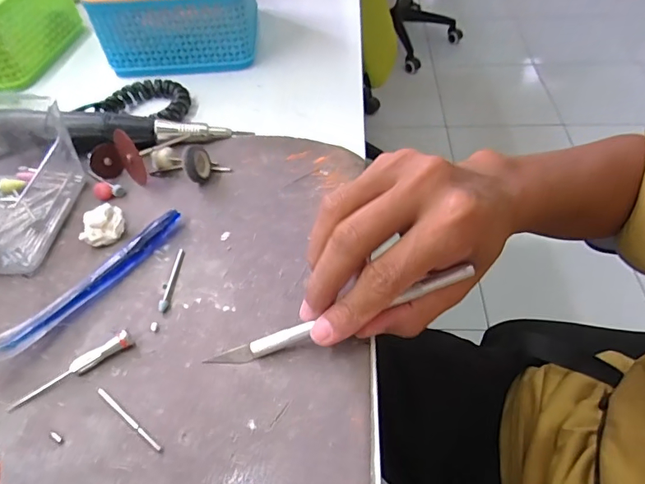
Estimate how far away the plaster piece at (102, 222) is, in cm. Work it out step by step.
Edges: (83, 225), (125, 225)
Physical size parallel to the image plane ≈ 2.6 cm
Size in the image = 125 − 83 = 42 px
Focal length ≈ 460 px
Depth = focal length × physical size ÷ size in the image = 460 × 2.6 ÷ 42 = 28.5 cm
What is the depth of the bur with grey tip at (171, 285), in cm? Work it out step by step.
Edges: (183, 250), (160, 312)
Physical size parallel to the image plane ≈ 3.7 cm
Size in the image = √((183 − 160)² + (312 − 250)²) = 66 px
Depth = focal length × physical size ÷ size in the image = 460 × 3.7 ÷ 66 = 25.8 cm
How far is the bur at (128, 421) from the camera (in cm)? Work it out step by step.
Edges: (97, 388), (161, 452)
Physical size parallel to the image plane ≈ 4.1 cm
Size in the image = √((161 − 97)² + (452 − 388)²) = 91 px
Depth = focal length × physical size ÷ size in the image = 460 × 4.1 ÷ 91 = 20.7 cm
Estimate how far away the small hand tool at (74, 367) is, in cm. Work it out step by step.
Edges: (8, 407), (132, 337)
Physical size parallel to the image plane ≈ 6.9 cm
Size in the image = √((132 − 8)² + (407 − 337)²) = 142 px
Depth = focal length × physical size ÷ size in the image = 460 × 6.9 ÷ 142 = 22.4 cm
